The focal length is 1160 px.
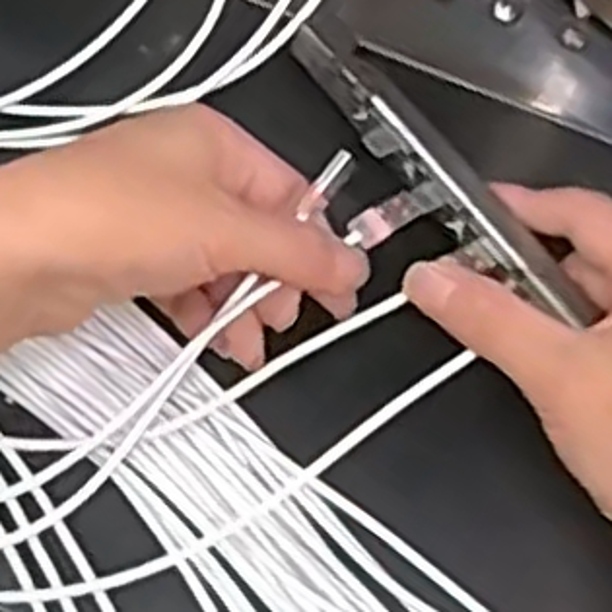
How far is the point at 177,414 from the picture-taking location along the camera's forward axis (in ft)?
1.318

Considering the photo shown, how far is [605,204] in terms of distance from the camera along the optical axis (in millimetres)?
409

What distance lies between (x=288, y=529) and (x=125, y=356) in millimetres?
86

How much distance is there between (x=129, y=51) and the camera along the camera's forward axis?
0.459 meters

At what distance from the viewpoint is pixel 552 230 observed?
413 mm

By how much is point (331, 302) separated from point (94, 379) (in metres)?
0.091

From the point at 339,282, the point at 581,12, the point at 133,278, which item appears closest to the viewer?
the point at 133,278

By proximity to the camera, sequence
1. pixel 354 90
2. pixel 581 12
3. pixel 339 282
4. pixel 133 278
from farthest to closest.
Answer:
pixel 581 12 > pixel 354 90 > pixel 339 282 > pixel 133 278

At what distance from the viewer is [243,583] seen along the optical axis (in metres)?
0.388

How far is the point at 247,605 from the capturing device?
388mm

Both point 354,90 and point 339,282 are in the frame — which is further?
point 354,90

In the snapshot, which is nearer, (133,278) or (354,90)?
(133,278)

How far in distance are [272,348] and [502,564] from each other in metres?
0.113

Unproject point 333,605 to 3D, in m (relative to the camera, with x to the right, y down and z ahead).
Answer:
(0.009, 0.098, 0.391)

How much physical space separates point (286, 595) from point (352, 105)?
0.180 m

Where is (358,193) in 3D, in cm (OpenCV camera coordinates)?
(1.9, -4.1, 42.4)

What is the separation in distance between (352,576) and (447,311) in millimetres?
92

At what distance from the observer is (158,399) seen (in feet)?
1.298

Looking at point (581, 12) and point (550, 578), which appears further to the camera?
point (581, 12)

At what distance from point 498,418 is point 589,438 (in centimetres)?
7.2

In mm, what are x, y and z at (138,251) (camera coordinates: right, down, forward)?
(-51, -17, 352)

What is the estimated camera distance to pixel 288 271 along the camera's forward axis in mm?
385

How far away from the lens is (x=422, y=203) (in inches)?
16.81
